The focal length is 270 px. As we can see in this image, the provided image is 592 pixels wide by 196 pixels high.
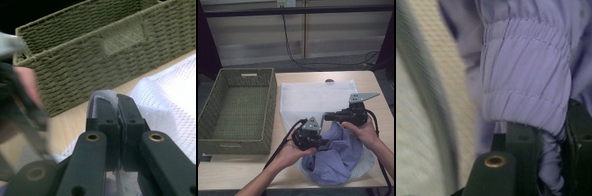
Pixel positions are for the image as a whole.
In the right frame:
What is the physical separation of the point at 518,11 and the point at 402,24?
0.200 metres

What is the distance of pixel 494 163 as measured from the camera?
0.232 ft

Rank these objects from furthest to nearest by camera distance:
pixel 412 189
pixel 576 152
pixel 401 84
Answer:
pixel 401 84 > pixel 412 189 > pixel 576 152

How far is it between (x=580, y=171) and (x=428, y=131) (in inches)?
5.65

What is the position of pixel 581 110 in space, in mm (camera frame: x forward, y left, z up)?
(94, -32, -4)

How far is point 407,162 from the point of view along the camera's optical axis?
0.606 ft

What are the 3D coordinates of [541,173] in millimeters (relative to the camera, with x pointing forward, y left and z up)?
(85, -16, -25)

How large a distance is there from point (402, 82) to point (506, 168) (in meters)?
0.178

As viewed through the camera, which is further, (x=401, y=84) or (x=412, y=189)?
(x=401, y=84)

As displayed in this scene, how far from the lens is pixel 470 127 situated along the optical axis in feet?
0.662

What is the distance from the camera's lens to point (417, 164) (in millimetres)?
184

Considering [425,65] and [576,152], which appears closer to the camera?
[576,152]

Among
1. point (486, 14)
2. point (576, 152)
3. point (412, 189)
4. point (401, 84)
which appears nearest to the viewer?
point (576, 152)

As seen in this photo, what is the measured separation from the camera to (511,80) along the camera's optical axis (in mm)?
90

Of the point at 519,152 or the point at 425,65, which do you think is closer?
the point at 519,152

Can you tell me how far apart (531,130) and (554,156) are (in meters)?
0.013

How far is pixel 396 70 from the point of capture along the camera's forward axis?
0.231 metres

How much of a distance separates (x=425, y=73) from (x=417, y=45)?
0.113ft

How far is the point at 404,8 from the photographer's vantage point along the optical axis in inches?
10.88

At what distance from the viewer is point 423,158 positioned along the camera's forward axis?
186 millimetres

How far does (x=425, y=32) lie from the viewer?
0.259 meters

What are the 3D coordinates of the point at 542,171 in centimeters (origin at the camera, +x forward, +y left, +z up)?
(8.6, -1.6, -2.4)

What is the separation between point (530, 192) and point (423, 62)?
18.5cm
